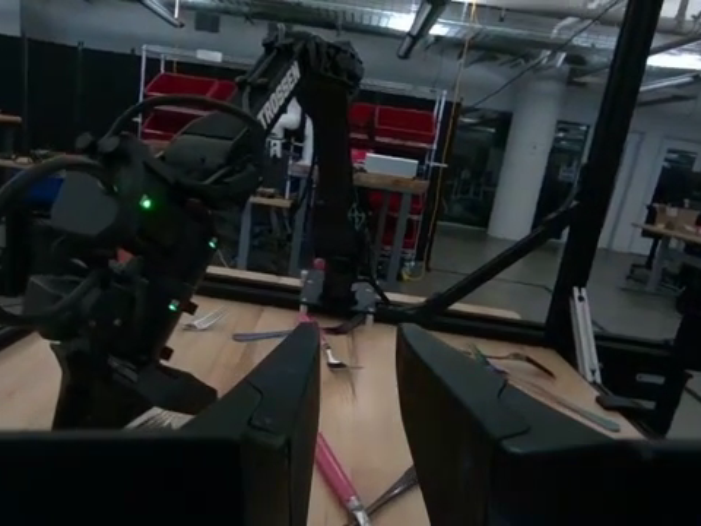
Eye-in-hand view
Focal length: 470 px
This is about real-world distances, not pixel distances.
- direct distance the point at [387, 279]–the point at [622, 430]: 9.2ft.
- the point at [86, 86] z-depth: 12.8ft.
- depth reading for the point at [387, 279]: 11.0ft.
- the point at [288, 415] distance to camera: 0.2ft.
